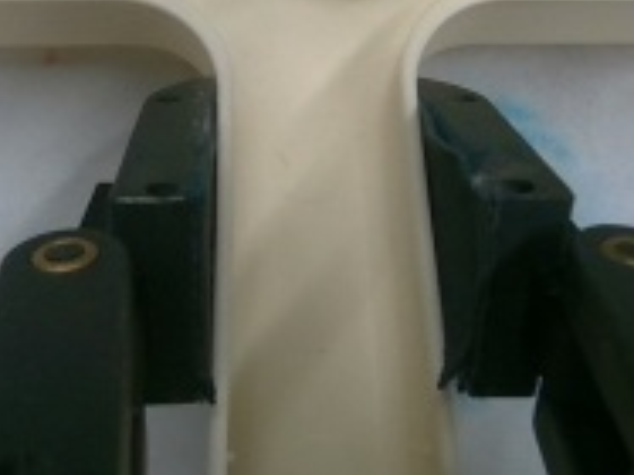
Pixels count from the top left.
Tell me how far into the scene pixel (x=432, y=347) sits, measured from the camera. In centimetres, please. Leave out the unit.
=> 8.8
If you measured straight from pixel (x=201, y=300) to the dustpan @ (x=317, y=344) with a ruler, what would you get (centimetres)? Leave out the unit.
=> 2.5
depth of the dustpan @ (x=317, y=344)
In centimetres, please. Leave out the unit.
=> 9.4
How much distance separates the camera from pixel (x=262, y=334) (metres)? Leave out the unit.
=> 0.093
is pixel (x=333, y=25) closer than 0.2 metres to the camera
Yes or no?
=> yes
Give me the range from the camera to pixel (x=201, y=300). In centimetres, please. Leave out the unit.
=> 7.4
